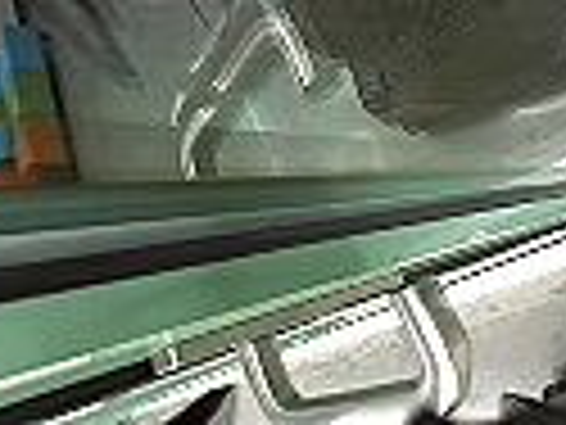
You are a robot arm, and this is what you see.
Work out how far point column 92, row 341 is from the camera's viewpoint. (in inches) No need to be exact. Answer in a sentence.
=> Point column 92, row 341 sits about 5 inches away.
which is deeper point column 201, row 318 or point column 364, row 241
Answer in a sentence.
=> That's point column 364, row 241.
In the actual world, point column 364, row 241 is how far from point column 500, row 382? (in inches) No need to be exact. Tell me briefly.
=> Roughly 47 inches.
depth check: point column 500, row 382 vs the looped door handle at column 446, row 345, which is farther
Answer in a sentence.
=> Point column 500, row 382 is farther.
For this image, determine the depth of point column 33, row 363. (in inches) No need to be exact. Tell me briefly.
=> Roughly 5 inches from the viewpoint.
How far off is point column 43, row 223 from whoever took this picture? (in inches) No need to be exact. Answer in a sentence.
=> That's 5 inches.
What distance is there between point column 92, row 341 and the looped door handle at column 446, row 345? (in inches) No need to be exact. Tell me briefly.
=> Roughly 5 inches in a straight line.
